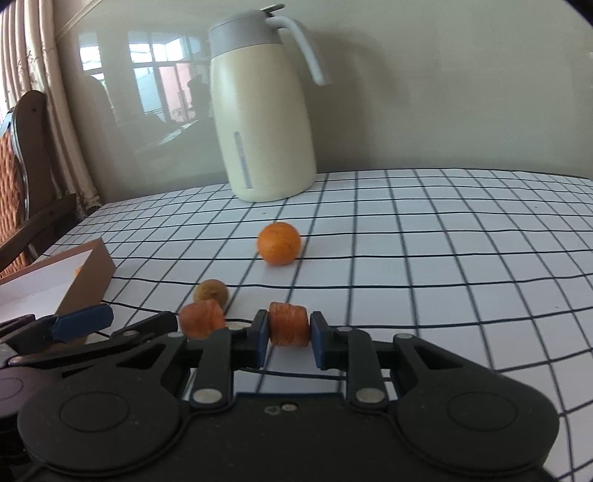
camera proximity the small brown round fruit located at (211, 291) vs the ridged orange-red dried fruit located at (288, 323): The ridged orange-red dried fruit
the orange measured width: 39 mm
